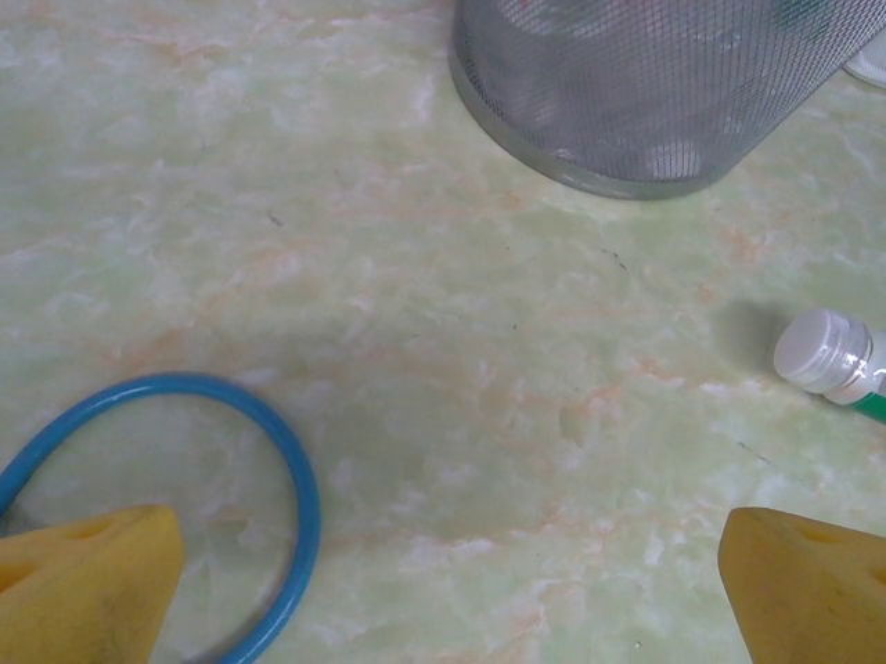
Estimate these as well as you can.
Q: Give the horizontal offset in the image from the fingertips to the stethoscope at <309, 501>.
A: 5.8 centimetres left.
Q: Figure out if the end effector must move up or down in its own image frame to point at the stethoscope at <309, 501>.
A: Down.
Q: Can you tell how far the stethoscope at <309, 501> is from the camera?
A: About 22.2 centimetres.
